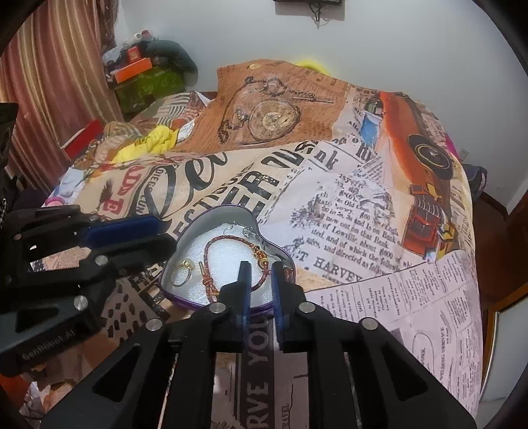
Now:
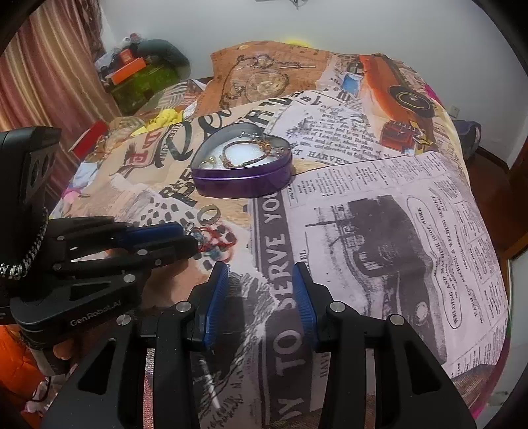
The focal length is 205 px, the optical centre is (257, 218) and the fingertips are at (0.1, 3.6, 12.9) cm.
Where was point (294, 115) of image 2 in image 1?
[305, 189]
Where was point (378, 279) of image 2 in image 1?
out of view
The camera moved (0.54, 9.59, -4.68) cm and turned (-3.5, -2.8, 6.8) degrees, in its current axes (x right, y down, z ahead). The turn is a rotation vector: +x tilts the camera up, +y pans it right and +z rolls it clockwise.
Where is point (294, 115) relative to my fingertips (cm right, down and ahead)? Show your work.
In image 1: (305, 189)
Lens distortion: too large to triangulate
Estimated depth ≈ 26.9 cm
Right of the camera ≈ 5.5 cm
Down from the camera ≈ -15.0 cm
From the fingertips = (right, down, depth) − fingertips = (5.5, -15.0, 26.9) − (0.1, 3.6, 12.9) = (5.4, -18.6, 14.0) cm
Between the fingers? no
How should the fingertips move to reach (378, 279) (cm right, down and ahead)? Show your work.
In image 1: out of view, so can't triangulate
Estimated depth ≈ 11.9 cm
Right of the camera ≈ 8.4 cm
Down from the camera ≈ 4.2 cm
From the fingertips = (right, down, depth) − fingertips = (8.4, 4.2, 11.9) − (0.1, 3.6, 12.9) = (8.3, 0.6, -1.0) cm
Between the fingers? no
